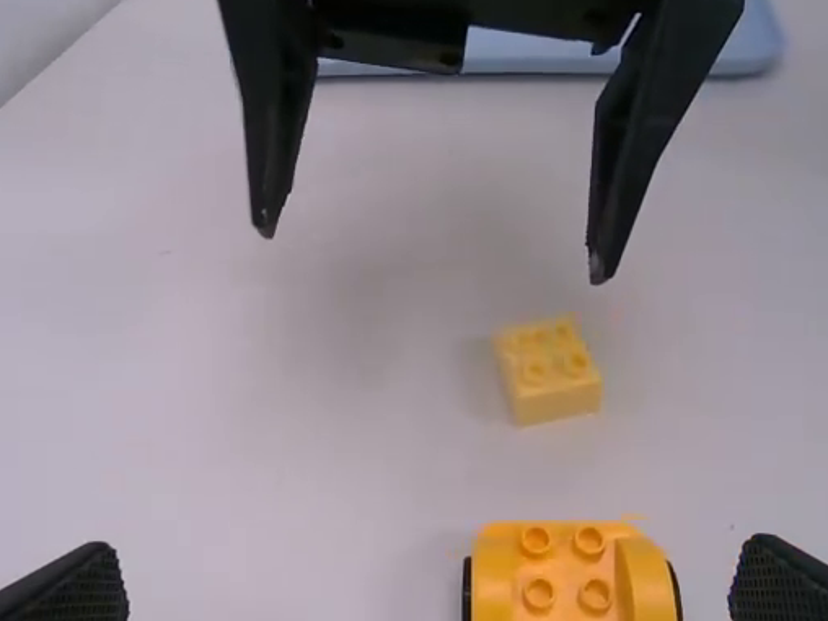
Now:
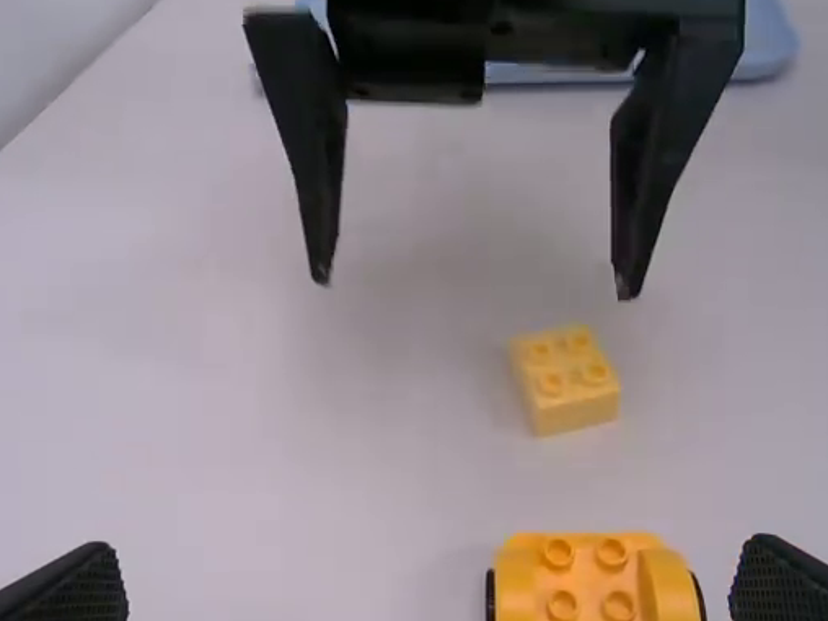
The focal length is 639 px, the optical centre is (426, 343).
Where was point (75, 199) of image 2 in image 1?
[55, 180]
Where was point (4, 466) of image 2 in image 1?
out of view
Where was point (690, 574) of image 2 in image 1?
[666, 563]
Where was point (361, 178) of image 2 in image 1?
[346, 165]
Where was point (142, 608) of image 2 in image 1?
hidden
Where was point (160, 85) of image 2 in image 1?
[144, 67]
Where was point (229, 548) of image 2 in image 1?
[204, 533]
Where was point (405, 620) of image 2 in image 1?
[381, 607]
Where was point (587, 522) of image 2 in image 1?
[566, 511]
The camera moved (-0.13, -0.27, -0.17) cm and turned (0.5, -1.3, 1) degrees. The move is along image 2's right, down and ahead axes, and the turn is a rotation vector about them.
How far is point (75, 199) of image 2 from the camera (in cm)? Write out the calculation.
In image 1: (55, 180)
Lens distortion: small
Without the rotation = (55, 180) rotated by (-0.5, 1.3, -1) degrees = (72, 194)
Shift in y = 194 - 199 = -5 px, too small to triangulate
Estimated depth ≈ 40.5 cm
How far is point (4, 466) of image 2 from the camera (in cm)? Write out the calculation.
In image 1: out of view, so can't triangulate
Estimated depth ≈ 26.7 cm
